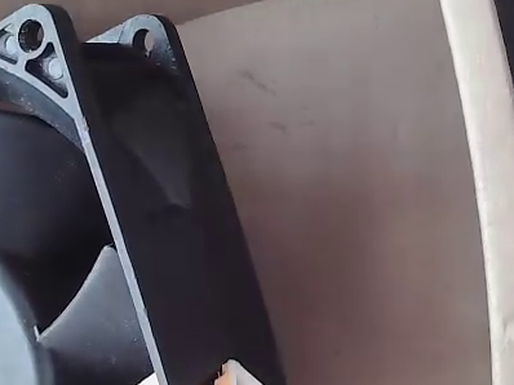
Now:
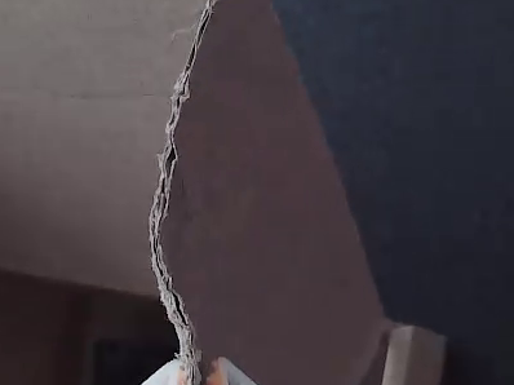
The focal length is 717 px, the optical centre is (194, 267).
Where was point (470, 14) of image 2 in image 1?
out of view
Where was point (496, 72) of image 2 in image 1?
out of view
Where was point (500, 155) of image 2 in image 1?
out of view
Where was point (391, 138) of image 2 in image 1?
out of view
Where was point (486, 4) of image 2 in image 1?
out of view
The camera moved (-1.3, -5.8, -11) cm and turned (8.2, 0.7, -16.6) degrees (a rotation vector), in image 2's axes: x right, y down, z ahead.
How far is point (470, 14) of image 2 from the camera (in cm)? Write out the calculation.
Match in image 1: out of view, so can't triangulate
Estimated depth ≈ 27.1 cm
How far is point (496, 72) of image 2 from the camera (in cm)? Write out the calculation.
Match in image 1: out of view, so can't triangulate
Estimated depth ≈ 26.3 cm
